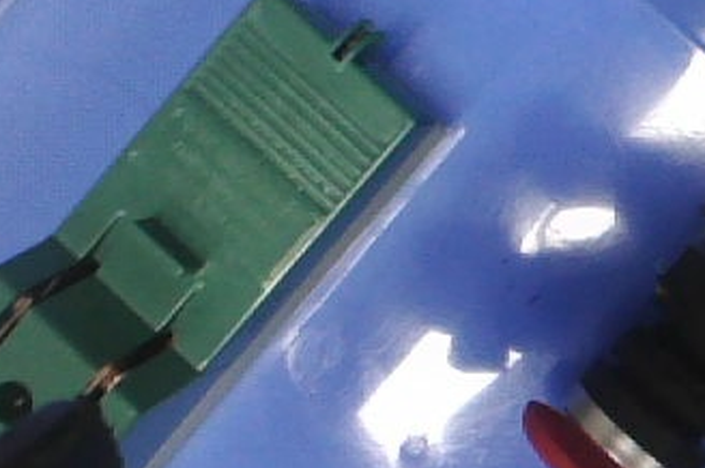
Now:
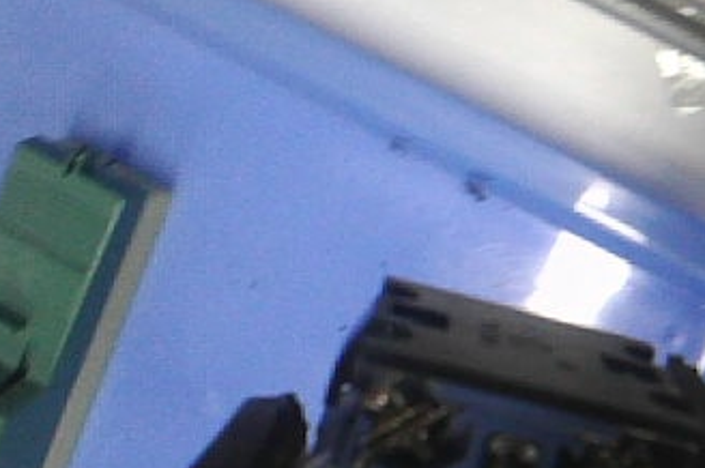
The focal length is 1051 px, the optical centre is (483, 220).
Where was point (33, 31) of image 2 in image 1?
out of view
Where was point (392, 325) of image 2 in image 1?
on the gripper
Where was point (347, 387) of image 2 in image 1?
on the gripper
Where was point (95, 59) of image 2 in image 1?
out of view
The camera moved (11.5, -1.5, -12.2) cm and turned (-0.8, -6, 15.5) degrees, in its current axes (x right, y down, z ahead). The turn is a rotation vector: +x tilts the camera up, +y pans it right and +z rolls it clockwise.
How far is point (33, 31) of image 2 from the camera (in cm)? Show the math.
In image 1: out of view, so can't triangulate
Estimated depth ~ 36.3 cm
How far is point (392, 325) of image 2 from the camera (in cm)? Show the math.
In image 1: it moves with the camera, so can't triangulate
Estimated depth ~ 11.7 cm
